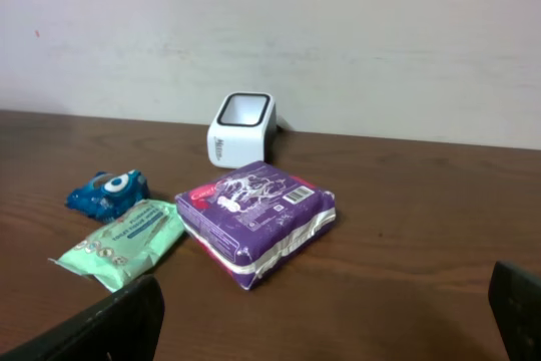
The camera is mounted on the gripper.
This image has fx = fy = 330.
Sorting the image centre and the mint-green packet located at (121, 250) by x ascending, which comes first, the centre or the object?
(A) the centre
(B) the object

(B)

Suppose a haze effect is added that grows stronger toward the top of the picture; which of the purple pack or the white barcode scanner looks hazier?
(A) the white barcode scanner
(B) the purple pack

(A)

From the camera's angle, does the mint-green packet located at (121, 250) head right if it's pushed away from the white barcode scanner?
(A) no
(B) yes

(A)

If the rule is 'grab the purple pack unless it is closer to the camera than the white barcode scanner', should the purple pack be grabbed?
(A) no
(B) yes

(A)

